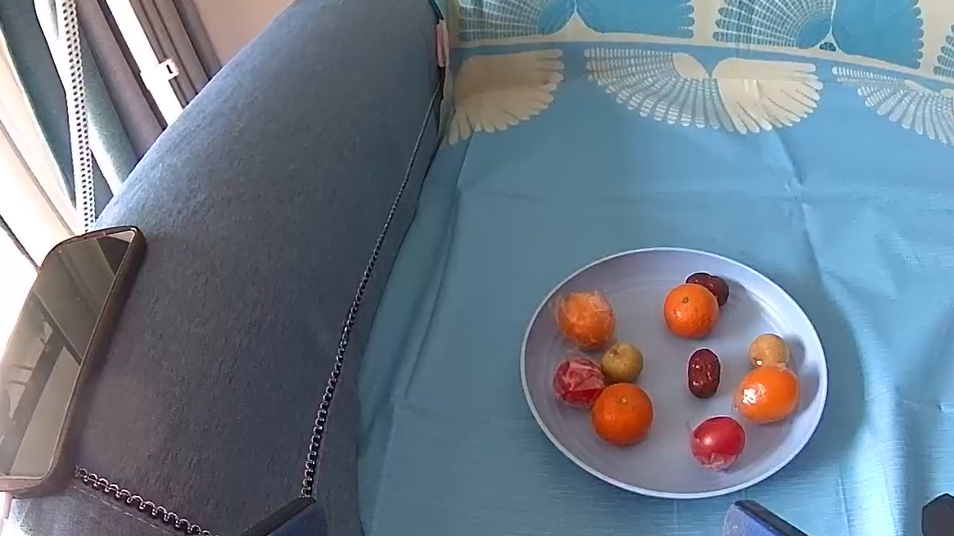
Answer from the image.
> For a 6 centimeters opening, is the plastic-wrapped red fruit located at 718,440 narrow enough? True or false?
true
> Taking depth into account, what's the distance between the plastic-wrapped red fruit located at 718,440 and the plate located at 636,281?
14.6 centimeters
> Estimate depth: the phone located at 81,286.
26.8 centimeters
